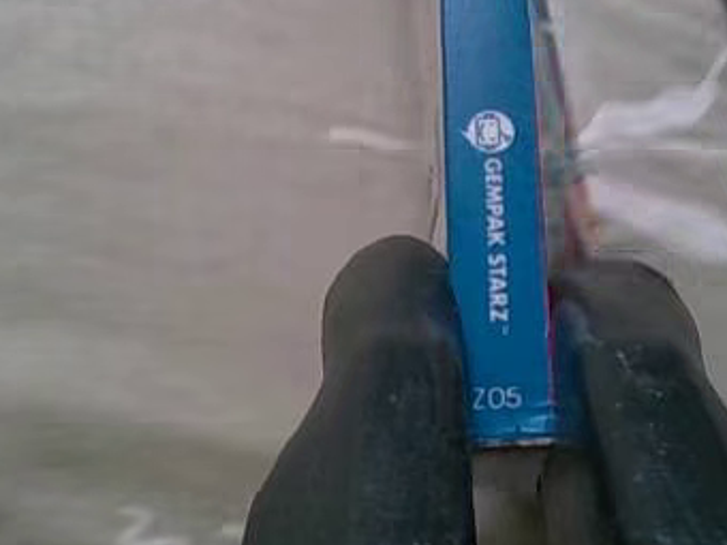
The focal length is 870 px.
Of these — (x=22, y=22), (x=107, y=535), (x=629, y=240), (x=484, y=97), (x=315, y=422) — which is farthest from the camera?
(x=629, y=240)

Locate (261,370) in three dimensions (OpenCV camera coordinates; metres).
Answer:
(-0.020, 0.020, 0.177)

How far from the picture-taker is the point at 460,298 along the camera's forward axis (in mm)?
86

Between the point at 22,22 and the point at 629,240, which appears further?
the point at 629,240

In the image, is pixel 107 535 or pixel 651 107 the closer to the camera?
pixel 107 535

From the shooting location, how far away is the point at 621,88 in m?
0.246

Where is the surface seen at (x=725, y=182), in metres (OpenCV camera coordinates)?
(0.105, -0.026, 0.243)

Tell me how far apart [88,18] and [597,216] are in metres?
0.131

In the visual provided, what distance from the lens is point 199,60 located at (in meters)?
0.200

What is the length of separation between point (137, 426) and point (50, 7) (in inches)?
3.65

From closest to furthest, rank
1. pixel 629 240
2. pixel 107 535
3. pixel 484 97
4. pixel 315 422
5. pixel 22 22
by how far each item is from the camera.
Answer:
1. pixel 315 422
2. pixel 484 97
3. pixel 107 535
4. pixel 22 22
5. pixel 629 240

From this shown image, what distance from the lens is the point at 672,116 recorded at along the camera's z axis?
9.75 inches

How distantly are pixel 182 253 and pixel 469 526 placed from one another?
0.418 ft

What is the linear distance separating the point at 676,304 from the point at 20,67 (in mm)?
147

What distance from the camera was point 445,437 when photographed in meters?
0.067

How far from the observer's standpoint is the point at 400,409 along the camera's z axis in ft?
0.221

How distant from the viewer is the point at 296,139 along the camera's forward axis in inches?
7.92

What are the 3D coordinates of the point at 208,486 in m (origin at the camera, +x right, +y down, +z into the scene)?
(-0.029, 0.040, 0.166)

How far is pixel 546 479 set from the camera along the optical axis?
0.086 m

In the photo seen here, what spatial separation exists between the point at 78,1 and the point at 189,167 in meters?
0.045

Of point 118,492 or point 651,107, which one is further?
point 651,107

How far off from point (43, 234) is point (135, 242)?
17mm

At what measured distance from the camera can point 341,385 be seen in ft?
0.239
